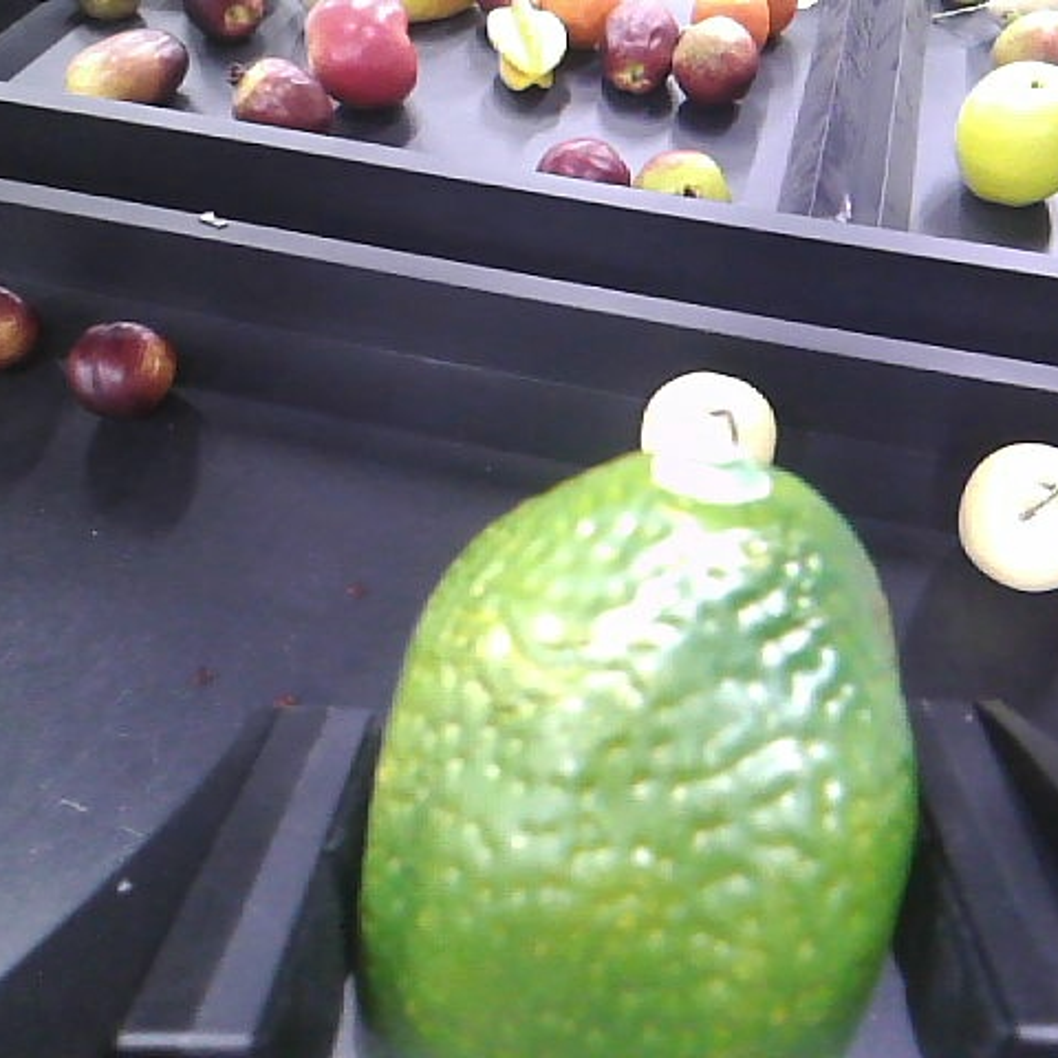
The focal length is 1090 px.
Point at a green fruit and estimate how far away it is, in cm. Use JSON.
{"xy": [642, 832], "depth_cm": 9.2}
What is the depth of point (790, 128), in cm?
100.3
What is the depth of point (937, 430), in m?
0.71
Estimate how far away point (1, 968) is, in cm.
47.9
